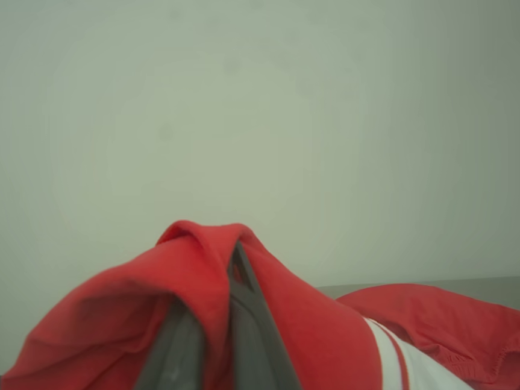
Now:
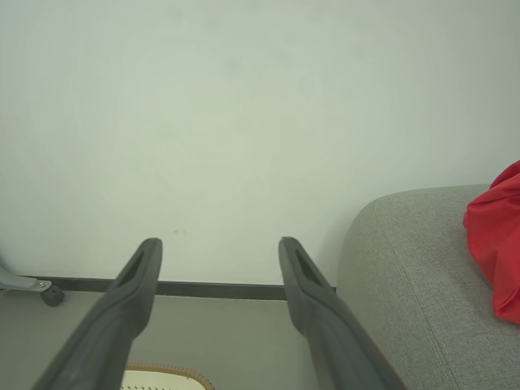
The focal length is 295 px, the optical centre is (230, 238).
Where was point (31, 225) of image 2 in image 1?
out of view
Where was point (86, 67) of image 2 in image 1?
[18, 180]
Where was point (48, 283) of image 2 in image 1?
out of view
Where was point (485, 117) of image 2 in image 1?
[349, 239]
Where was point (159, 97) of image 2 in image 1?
[86, 210]
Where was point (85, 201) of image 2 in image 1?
[2, 296]
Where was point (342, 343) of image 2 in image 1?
on the gripper
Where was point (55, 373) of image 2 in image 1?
on the gripper
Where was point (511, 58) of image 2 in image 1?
[361, 200]
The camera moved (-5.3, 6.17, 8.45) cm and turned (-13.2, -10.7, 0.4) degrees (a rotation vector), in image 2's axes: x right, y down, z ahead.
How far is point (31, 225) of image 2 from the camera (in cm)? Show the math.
Same point in image 1: out of view, so can't triangulate
Depth ≈ 79.5 cm
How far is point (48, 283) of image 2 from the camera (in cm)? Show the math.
Same point in image 1: out of view, so can't triangulate
Depth ≈ 85.5 cm
